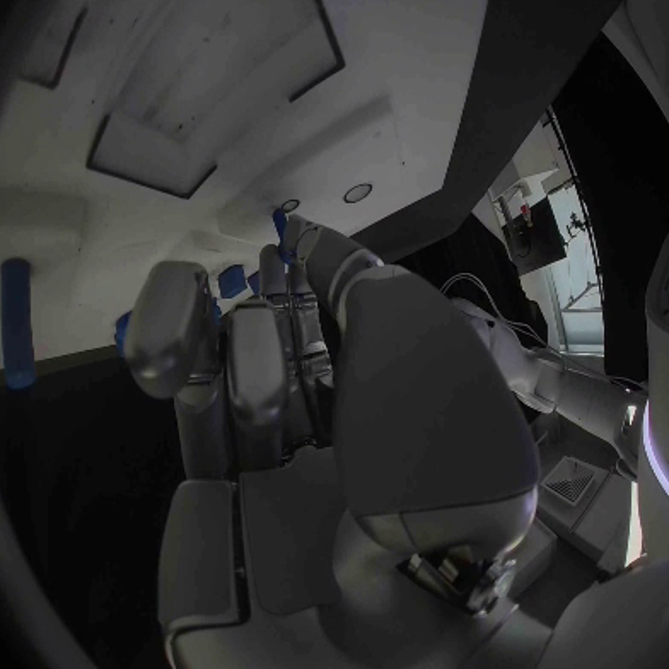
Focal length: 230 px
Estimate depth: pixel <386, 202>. Roughly 8 in.
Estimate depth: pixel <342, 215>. Roughly 7 in.
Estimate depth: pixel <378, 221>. Roughly 10 in.
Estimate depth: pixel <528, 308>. Roughly 44 in.
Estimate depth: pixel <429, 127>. Roughly 4 in.
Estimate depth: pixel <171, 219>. Roughly 4 in.
